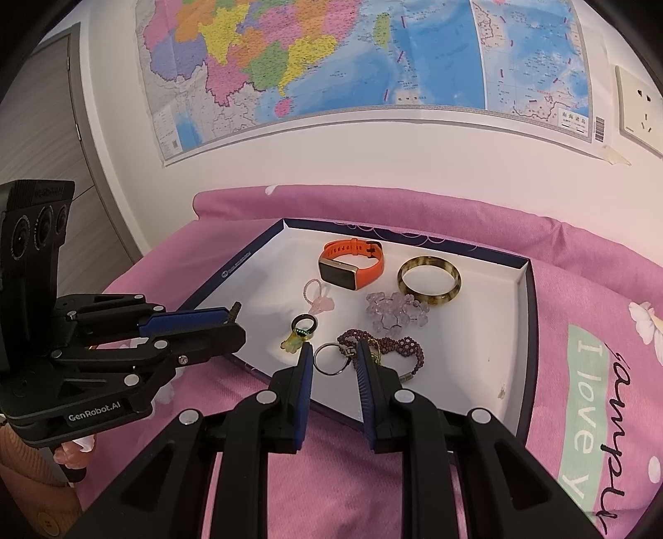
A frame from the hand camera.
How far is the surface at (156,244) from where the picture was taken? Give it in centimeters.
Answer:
Close to 105.0 cm.
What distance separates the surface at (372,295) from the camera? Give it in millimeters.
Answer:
Somewhere near 227 mm.
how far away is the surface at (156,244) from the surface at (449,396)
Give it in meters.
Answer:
roughly 1.359 m
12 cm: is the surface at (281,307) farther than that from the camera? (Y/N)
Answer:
Y
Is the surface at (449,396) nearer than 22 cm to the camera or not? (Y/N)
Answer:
Y
